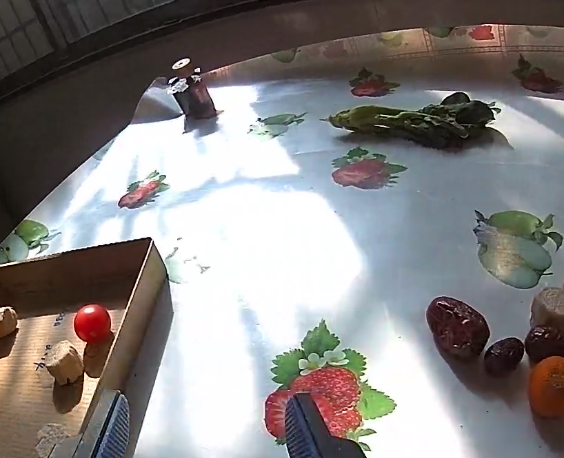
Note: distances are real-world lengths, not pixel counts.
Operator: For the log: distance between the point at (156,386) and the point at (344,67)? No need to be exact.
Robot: 58cm.
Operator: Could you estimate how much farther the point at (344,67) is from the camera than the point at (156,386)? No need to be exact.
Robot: 40cm.
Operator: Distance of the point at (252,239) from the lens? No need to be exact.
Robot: 37cm.
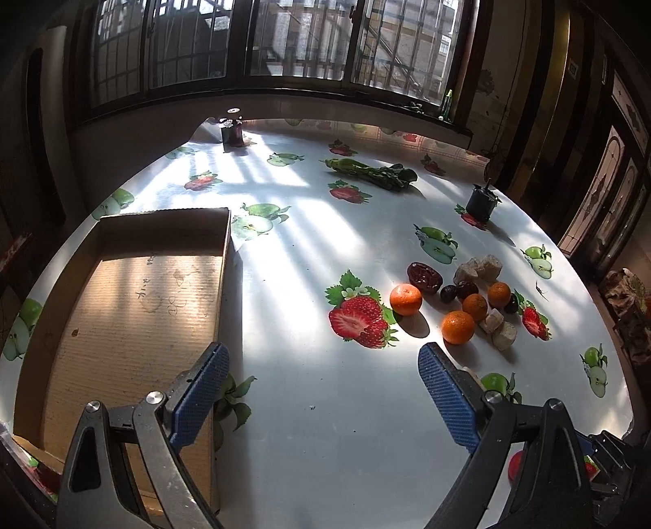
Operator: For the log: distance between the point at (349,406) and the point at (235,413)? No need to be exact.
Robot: 9cm.
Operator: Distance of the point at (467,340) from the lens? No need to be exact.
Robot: 21cm.
